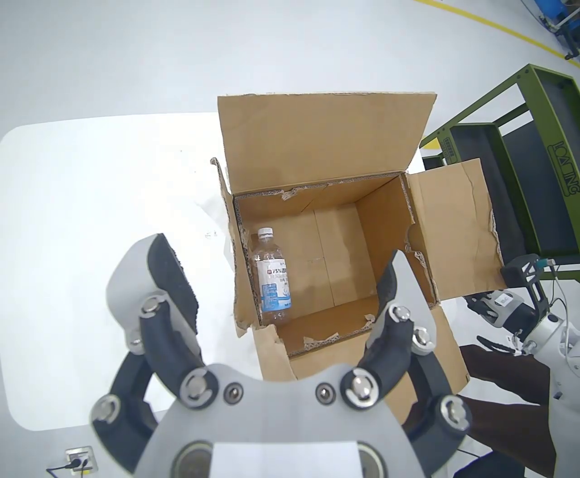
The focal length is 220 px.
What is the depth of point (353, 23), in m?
1.477
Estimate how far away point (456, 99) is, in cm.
158.1
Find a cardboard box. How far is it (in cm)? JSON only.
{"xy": [317, 168], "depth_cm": 31.9}
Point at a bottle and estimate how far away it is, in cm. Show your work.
Position in the image: (268, 261)
Edges: (264, 228), (277, 323)
Apparent span = sqrt((277 - 264)^2 + (323 - 228)^2) = 96 px
Actual span: about 18.2 cm
Depth = focal length * actual span / apparent span = 220 * 18.2 / 96 = 41.7 cm
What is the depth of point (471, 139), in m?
0.918
